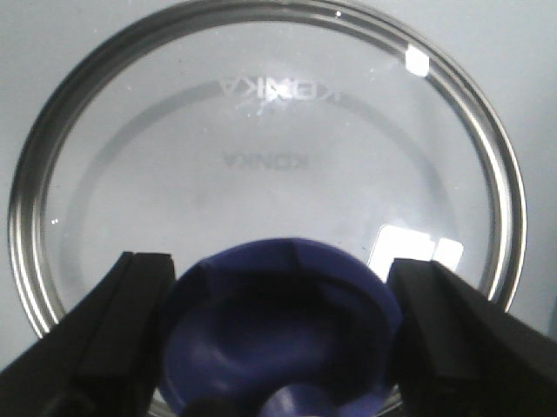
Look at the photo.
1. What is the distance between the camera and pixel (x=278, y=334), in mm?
About 92 millimeters
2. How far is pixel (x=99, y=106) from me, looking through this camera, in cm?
About 17.1 centimeters
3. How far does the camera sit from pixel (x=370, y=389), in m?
About 0.093 meters
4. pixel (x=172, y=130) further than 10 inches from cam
Nope
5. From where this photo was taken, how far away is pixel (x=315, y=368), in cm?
About 9.2 centimeters
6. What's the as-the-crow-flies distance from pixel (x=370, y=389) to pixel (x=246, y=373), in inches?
About 1.1 inches
